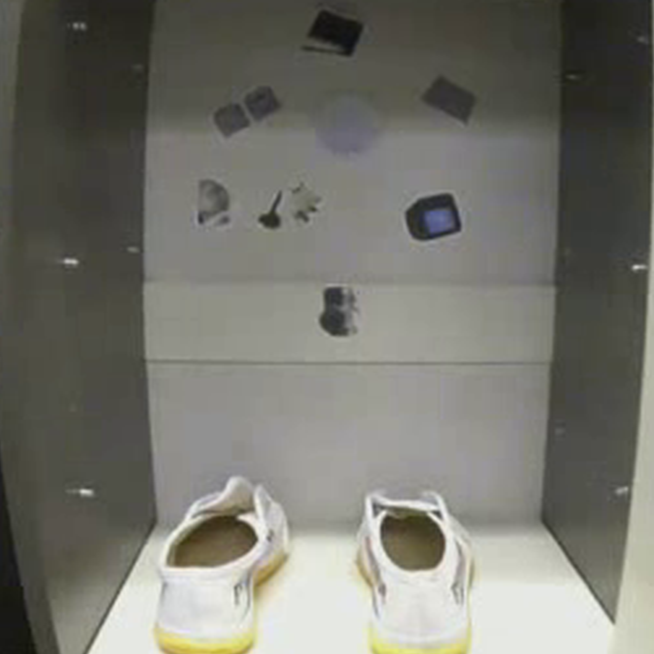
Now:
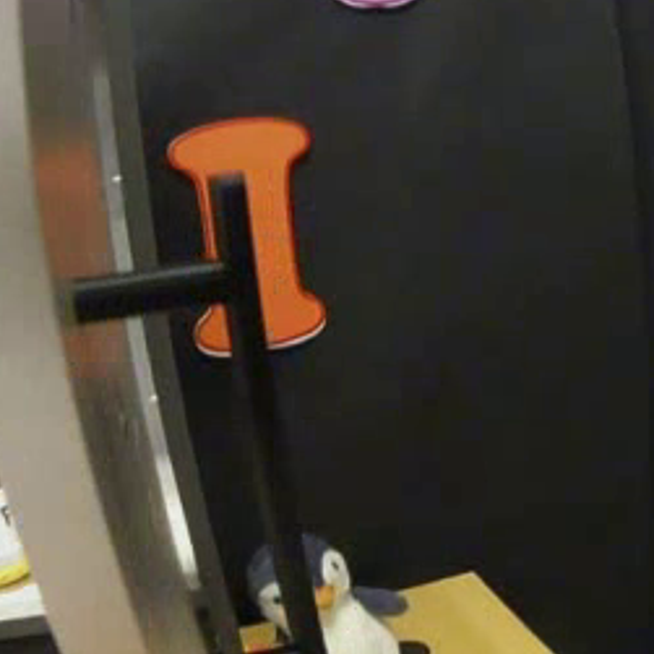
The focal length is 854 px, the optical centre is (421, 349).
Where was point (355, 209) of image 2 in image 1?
out of view
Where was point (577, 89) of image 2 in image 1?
out of view
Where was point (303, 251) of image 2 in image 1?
out of view
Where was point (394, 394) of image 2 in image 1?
out of view
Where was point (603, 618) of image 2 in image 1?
out of view
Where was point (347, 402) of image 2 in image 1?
out of view
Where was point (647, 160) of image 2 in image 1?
out of view
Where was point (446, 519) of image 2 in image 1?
out of view
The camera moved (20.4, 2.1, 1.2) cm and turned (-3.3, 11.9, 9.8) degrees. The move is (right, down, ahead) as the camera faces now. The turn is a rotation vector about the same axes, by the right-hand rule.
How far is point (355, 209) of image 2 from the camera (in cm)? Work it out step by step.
In image 1: out of view, so can't triangulate
Depth ≈ 107.5 cm
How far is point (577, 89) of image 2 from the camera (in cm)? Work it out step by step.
In image 1: out of view, so can't triangulate
Depth ≈ 112.6 cm
